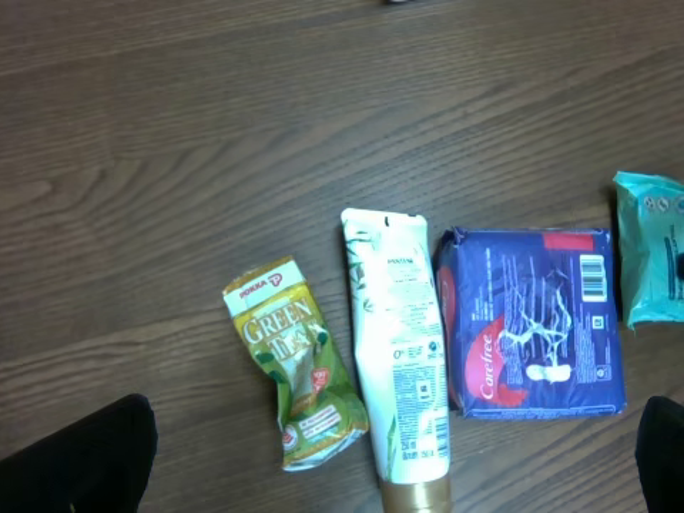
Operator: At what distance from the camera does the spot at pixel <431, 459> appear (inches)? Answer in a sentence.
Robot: The camera sees the spot at pixel <431, 459> at a depth of 11.6 inches.
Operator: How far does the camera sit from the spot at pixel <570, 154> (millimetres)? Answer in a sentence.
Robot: Along the camera's viewing axis, the spot at pixel <570, 154> is 376 millimetres out.
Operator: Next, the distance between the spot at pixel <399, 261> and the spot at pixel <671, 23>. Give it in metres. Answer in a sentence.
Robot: Measured point to point, the spot at pixel <399, 261> and the spot at pixel <671, 23> are 0.353 metres apart.
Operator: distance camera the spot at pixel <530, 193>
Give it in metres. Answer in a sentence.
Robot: Along the camera's viewing axis, the spot at pixel <530, 193> is 0.371 metres out.
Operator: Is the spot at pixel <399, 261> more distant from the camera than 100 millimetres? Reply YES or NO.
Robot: YES.
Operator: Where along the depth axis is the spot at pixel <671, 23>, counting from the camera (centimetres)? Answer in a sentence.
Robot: The spot at pixel <671, 23> sits 39.8 centimetres from the camera.
